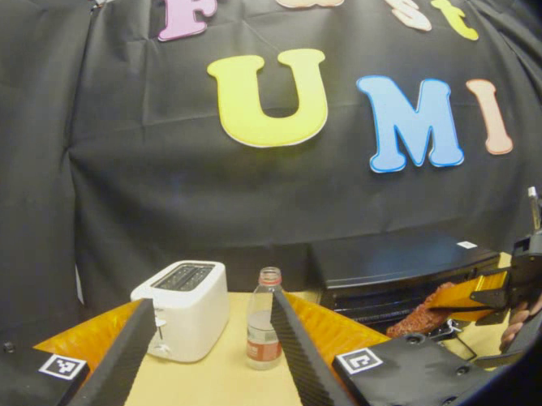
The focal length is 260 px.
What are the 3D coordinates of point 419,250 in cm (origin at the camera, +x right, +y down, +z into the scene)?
(30.0, 10.9, 44.8)

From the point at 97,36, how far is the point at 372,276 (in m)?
1.267

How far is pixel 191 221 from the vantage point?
702 millimetres

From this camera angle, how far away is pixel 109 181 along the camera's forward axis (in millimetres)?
674

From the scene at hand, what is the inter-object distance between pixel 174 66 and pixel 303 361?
91.3cm

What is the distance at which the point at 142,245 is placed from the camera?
0.719 metres

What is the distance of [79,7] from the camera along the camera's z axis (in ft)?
1.966

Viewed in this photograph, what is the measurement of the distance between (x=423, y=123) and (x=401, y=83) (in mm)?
159

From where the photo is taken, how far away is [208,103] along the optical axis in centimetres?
69.1

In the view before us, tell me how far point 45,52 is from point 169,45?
1.537 ft

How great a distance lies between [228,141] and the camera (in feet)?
2.237

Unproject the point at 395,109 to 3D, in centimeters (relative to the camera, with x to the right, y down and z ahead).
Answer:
(39.7, -30.0, 68.1)

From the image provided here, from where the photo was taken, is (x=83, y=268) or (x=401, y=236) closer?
(x=401, y=236)

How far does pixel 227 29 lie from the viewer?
71.5cm

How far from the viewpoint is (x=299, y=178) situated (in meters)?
0.700

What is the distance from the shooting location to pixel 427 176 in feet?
2.255

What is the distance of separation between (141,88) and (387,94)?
79.2 cm

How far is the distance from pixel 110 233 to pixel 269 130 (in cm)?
60.5

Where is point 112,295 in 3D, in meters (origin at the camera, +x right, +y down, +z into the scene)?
(-0.531, 0.391, 0.740)

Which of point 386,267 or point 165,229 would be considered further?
point 165,229
